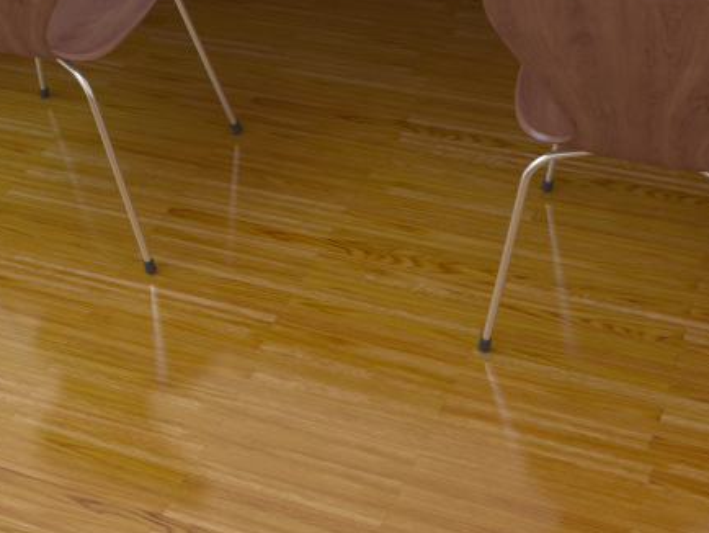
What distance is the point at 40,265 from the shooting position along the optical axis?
241 centimetres

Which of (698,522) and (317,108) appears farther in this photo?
(317,108)

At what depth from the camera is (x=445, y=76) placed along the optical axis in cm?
267

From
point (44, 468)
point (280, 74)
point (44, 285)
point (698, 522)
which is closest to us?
point (698, 522)

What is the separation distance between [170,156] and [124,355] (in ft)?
1.52

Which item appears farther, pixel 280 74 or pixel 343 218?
pixel 280 74

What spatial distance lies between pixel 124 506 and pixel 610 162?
1.00 metres

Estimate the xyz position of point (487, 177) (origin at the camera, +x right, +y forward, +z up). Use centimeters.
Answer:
(22, 247, 15)

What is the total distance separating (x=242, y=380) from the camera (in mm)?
2204

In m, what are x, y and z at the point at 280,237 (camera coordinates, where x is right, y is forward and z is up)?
(-0.12, 2.41, 0.05)

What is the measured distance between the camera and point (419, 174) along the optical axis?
8.16 ft

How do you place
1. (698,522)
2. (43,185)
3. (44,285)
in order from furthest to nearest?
(43,185) > (44,285) > (698,522)

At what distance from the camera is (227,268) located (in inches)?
93.1

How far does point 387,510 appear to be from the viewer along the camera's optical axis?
2028mm

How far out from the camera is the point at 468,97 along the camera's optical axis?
8.59ft

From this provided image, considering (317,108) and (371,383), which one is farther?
(317,108)

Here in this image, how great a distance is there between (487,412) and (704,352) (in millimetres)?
332

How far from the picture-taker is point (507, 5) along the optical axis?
175 cm

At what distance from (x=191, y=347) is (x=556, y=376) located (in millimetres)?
552

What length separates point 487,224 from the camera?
2.39 m

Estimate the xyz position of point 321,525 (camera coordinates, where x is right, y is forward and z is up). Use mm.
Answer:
(-48, 2018, -351)

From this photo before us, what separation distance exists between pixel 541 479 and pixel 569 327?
0.28 m

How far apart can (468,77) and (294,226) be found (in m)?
0.47
